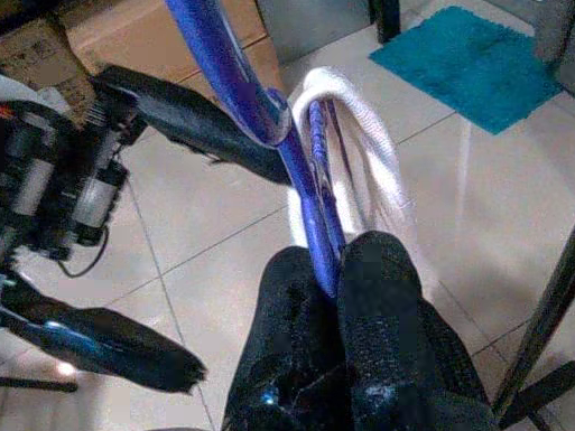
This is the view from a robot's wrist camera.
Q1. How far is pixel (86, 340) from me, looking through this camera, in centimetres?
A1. 13.3 centimetres.

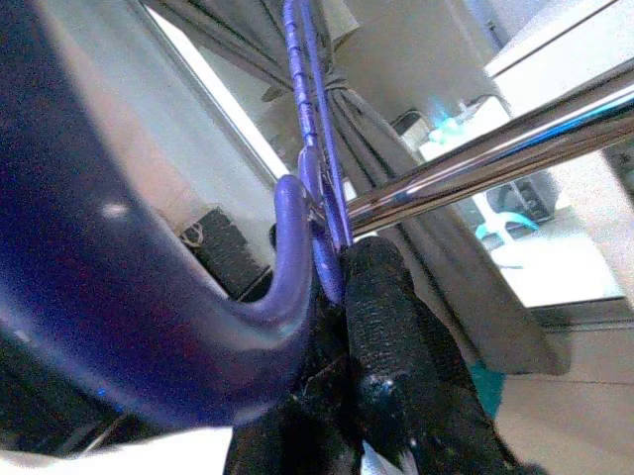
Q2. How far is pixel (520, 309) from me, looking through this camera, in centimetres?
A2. 108.2 centimetres.

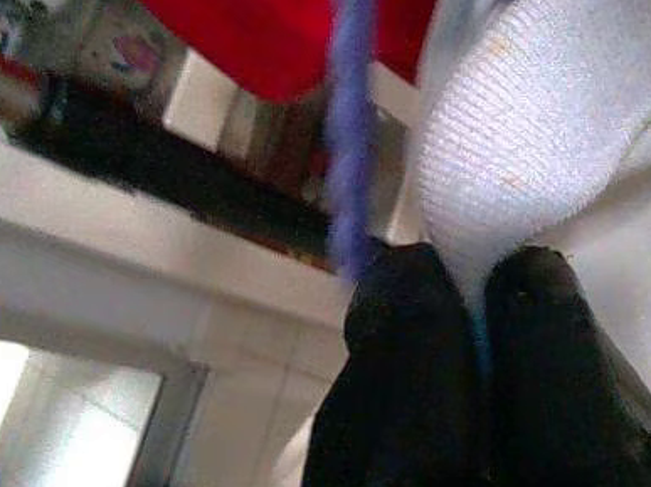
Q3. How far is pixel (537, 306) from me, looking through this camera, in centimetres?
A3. 6.7 centimetres.

